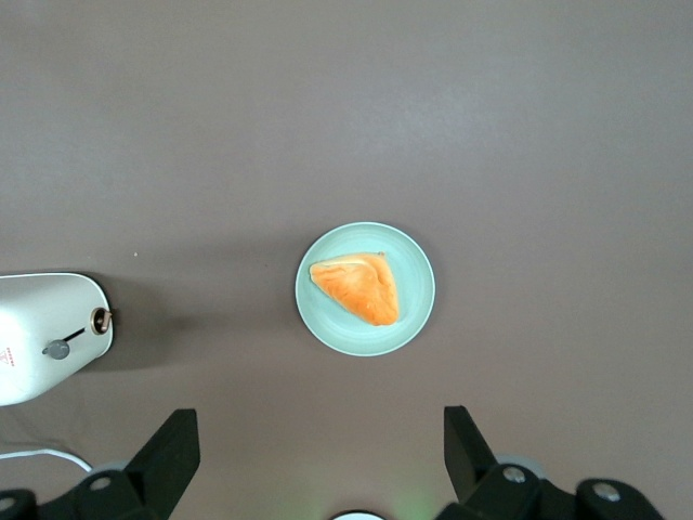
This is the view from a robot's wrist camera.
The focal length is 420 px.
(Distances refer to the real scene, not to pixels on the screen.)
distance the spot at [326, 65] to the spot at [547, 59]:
11.8 inches
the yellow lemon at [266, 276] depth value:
not in frame
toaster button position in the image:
[55, 348]
